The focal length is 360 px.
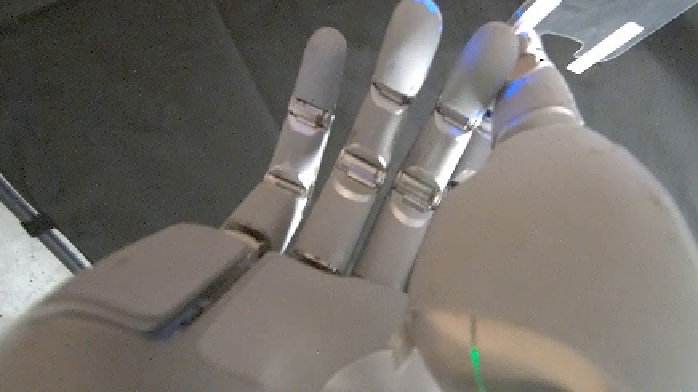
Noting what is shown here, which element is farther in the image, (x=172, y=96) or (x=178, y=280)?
(x=172, y=96)

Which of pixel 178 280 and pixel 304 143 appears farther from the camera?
pixel 304 143

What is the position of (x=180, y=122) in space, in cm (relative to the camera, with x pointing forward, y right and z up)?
(50.6, -21.4, 8.9)

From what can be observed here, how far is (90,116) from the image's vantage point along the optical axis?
1.658 ft

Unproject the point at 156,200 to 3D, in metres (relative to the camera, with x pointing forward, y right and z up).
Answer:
(0.558, -0.268, -0.007)

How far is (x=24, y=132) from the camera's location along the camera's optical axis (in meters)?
0.517

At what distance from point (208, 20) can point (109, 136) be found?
0.197 metres

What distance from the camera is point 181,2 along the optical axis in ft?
1.478

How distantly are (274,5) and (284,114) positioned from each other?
122 millimetres

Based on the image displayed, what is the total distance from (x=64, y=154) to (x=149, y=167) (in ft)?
0.326

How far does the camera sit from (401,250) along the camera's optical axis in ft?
0.362

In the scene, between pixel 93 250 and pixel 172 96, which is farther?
pixel 93 250

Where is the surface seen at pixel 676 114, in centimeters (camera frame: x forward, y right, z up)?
(50.8, 53.8, 12.4)

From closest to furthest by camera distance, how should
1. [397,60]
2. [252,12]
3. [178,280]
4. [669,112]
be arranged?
[178,280], [397,60], [252,12], [669,112]

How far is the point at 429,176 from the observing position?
116 mm

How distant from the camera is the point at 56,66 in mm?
482

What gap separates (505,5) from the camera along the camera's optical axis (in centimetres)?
45.5

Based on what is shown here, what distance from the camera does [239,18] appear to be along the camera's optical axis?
456mm

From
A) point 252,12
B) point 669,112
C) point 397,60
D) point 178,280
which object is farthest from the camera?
point 669,112

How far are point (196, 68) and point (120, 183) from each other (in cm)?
19.2

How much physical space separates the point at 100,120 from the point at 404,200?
519 mm

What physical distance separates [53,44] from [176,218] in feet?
0.769

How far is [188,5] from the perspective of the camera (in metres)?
0.452
